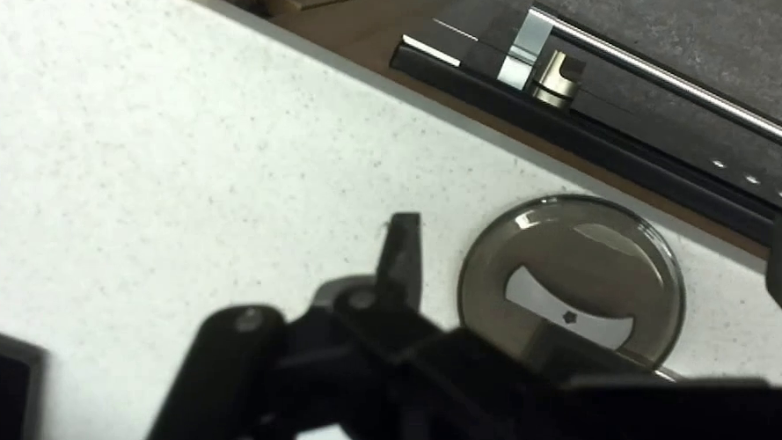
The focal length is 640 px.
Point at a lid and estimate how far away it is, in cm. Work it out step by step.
Location: (568, 267)
Edge pixels: (458, 293), (680, 276)
Size in pixels = √((680 - 458)² + (293 - 276)²) = 223 px
True size ≈ 10.9 cm
Depth = focal length · true size / size in pixels = 640 · 10.9 / 223 = 31.3 cm
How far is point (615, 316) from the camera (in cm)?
31.6
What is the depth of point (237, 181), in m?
0.332
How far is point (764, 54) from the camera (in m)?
1.073
